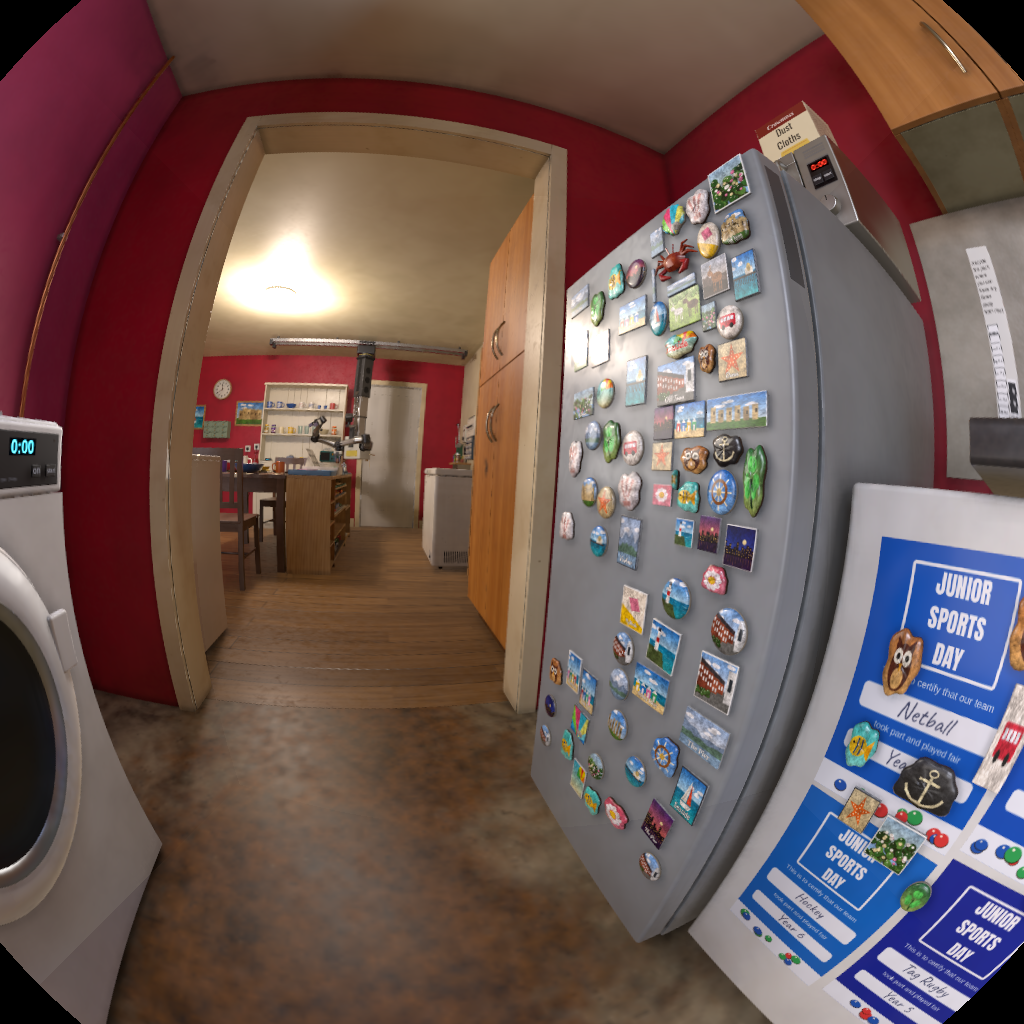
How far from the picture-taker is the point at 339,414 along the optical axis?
512.4 cm

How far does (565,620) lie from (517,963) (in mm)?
695

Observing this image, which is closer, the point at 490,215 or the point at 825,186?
the point at 825,186

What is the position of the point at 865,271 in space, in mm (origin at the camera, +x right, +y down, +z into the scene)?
(536, -364, 363)

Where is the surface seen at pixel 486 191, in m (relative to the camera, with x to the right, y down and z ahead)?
(-0.141, -1.769, 1.733)

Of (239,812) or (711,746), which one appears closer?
(711,746)

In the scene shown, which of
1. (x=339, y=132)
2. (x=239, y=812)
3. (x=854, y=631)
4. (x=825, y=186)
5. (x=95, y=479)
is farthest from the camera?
(x=339, y=132)

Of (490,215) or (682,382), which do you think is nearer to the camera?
(682,382)

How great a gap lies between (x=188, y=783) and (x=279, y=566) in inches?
90.63

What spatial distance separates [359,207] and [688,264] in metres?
2.345

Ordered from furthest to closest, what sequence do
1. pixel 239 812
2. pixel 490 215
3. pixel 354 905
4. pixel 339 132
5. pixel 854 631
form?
1. pixel 490 215
2. pixel 339 132
3. pixel 239 812
4. pixel 354 905
5. pixel 854 631

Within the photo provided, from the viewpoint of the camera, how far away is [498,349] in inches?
68.07

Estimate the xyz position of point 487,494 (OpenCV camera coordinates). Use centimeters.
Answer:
(-11.6, -8.3, 190.0)

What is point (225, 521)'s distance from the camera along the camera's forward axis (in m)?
2.137

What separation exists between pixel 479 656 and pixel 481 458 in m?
0.975

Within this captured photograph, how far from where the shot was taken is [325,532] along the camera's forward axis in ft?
9.156

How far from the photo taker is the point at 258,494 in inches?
178.15

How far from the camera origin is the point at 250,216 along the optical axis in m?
1.670

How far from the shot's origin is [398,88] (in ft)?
2.947

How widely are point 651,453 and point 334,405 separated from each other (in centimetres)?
531.3

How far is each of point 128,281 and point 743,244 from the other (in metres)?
1.638

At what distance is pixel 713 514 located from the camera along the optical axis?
41.6cm

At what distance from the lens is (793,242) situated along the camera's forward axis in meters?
0.297
